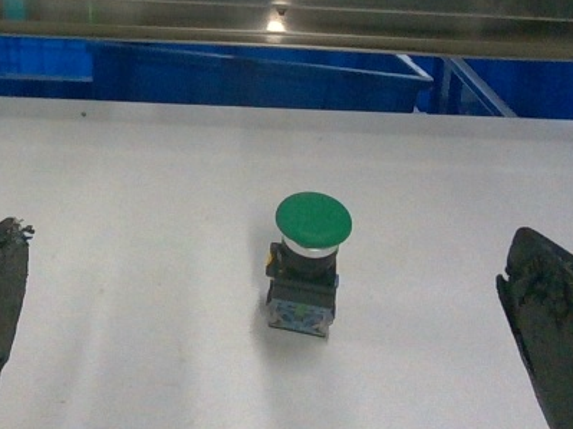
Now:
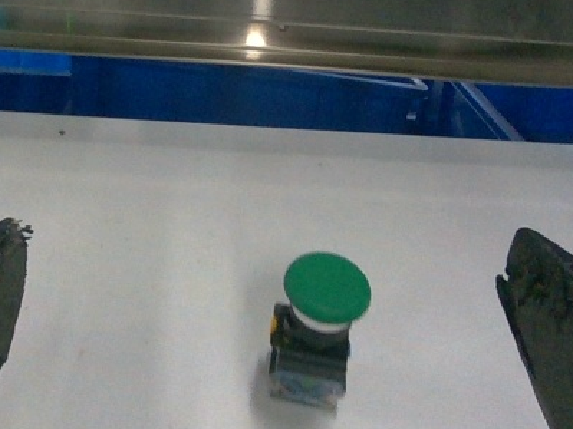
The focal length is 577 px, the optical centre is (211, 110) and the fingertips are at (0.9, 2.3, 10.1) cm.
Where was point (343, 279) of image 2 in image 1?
[328, 211]
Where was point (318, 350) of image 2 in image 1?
[307, 278]
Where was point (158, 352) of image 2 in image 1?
[168, 292]
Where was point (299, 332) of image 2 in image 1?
[290, 261]
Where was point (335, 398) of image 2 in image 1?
[325, 324]
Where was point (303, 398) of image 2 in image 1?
[298, 326]
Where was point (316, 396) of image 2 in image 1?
[309, 324]
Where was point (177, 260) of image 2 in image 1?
[187, 218]
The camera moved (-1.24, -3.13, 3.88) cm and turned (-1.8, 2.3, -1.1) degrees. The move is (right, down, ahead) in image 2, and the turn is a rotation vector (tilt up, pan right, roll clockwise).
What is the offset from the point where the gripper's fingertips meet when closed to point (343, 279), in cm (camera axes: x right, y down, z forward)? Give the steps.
In image 1: (328, 211)
Lens distortion: small
Corrected for the turn = (328, 211) rotated by (1.8, -2.3, 1.1) degrees = (302, 194)
Parallax in y = 194 − 279 = -85 px
Pixels from centre = 194 − 110 = 84 px
Depth = (focal length × move down − pixels from centre × move ahead) / parallax = (577 × (-3.13) − 84 × 3.88) / (-85) = (-1806.01 − 325.92) / (-85) = -2131.93 / (-85) = 25.1 cm
Right of the camera = (x − centre x) × depth / focal length = (343 − 211) × 25.1 / 577 = 5.7 cm
Down from the camera = (y − centre y) × depth / focal length = (279 − 110) × 25.1 / 577 = 7.4 cm
Offset = (right, down, depth) − fingertips = (5.7, 7.4, 25.1) − (0.9, 2.3, 10.1) = (4.8, 5.1, 15.0) cm
Between the fingers? no
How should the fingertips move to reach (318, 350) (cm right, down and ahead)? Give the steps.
In image 1: (307, 278)
Lens distortion: small
Corrected for the turn = (307, 278) rotated by (1.8, -2.3, 1.1) degrees = (280, 259)
Parallax in y = 259 − 350 = -91 px
Pixels from centre = 259 − 110 = 149 px
Depth = (focal length × move down − pixels from centre × move ahead) / parallax = (577 × (-3.13) − 149 × 3.88) / (-91) = (-1806.01 − 578.12) / (-91) = -2384.13 / (-91) = 26.2 cm
Right of the camera = (x − centre x) × depth / focal length = (318 − 211) × 26.2 / 577 = 4.9 cm
Down from the camera = (y − centre y) × depth / focal length = (350 − 110) × 26.2 / 577 = 10.9 cm
Offset = (right, down, depth) − fingertips = (4.9, 10.9, 26.2) − (0.9, 2.3, 10.1) = (4.0, 8.6, 16.1) cm
Between the fingers? no
